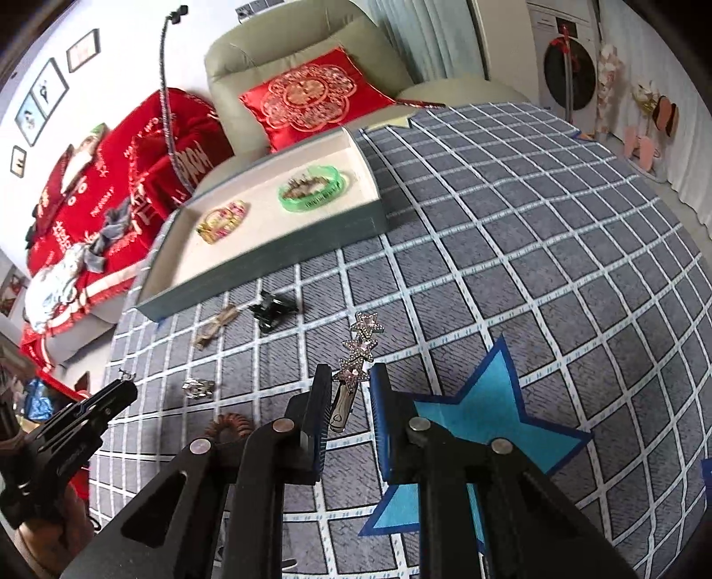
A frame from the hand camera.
**Question:** What's the range from the camera to the point at (224, 332)? Use millimeters.
**Answer:** 222 millimetres

**Question:** I'd like to know which is nearer the camera: the point at (458, 113) or the point at (315, 328).
**Answer:** The point at (315, 328)

**Question:** What depth would a depth sensor at the camera report for the star clip located at (356, 356)? Use millimeters.
**Answer:** 133 millimetres

**Question:** How far is the point at (329, 352) from me, looking through this camera? Use millimeters.
**Answer:** 180 millimetres

**Question:** How far is the point at (561, 297) from me, looking through this camera? Use millimeters.
**Answer:** 143 millimetres

